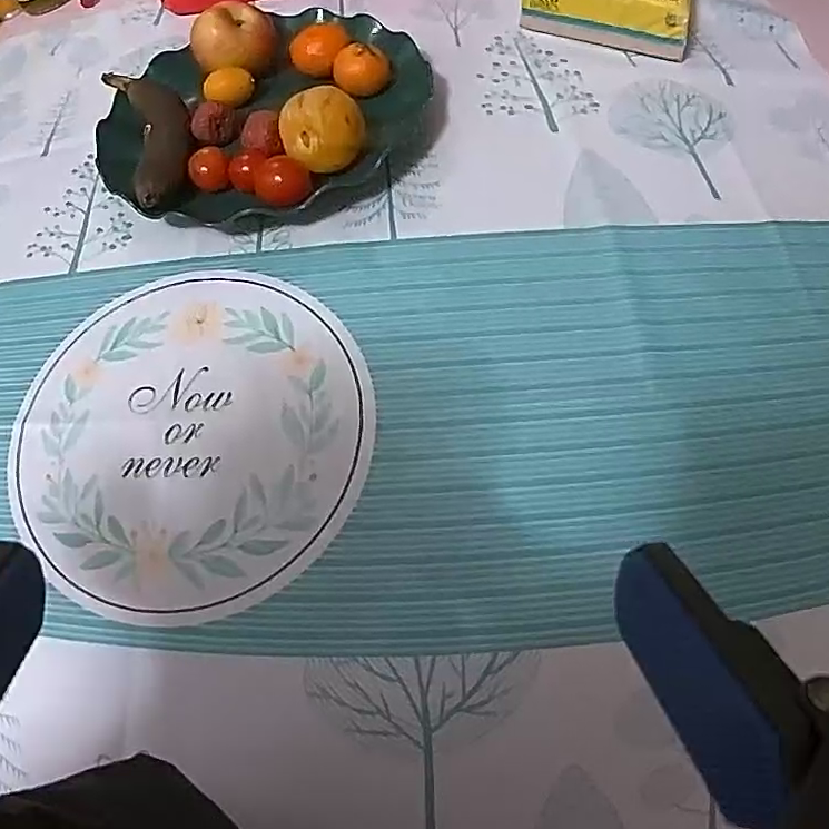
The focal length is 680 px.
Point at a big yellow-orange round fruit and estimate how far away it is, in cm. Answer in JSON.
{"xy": [317, 122], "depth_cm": 39.0}
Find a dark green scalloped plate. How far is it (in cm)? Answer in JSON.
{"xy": [397, 112], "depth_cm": 43.7}
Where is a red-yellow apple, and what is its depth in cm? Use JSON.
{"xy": [230, 31], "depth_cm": 45.7}
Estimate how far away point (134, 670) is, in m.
0.277
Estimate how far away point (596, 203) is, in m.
0.383
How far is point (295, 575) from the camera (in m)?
0.293
